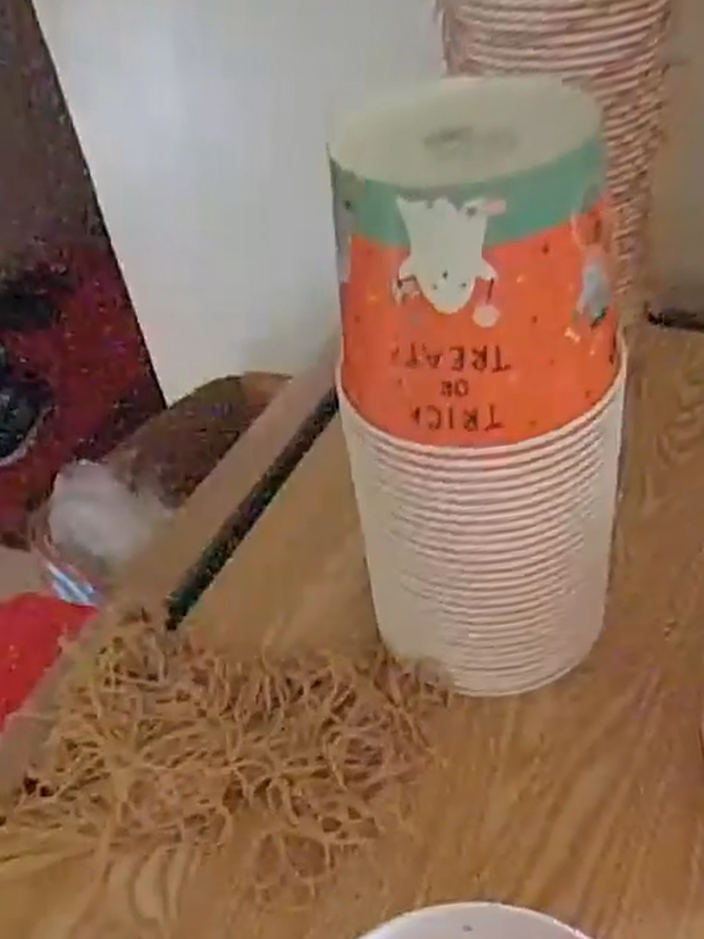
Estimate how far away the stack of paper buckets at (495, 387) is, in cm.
54.3
